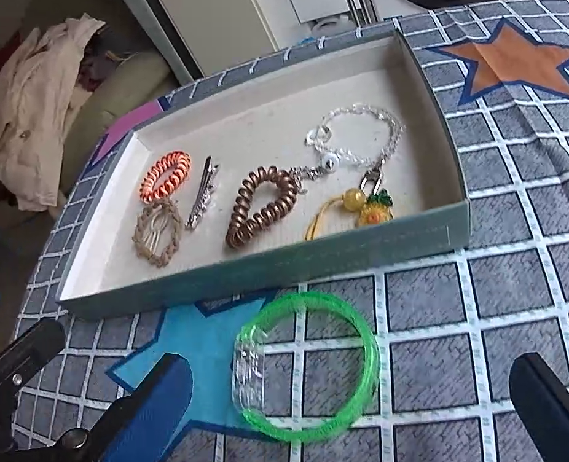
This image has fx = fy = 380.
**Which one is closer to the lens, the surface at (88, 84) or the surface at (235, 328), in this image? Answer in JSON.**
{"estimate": "surface at (235, 328)"}

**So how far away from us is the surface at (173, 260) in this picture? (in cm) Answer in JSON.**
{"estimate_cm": 26.6}

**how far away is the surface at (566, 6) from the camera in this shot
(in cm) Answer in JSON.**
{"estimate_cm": 27.6}

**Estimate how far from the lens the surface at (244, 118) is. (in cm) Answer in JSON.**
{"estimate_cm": 34.5}

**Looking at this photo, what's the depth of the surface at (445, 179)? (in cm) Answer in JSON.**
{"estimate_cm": 19.8}

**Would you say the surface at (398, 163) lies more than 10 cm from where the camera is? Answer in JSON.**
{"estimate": true}

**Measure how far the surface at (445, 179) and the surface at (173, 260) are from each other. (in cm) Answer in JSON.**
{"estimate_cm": 19.0}

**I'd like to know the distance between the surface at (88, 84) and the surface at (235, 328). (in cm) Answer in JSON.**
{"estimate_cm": 113.1}

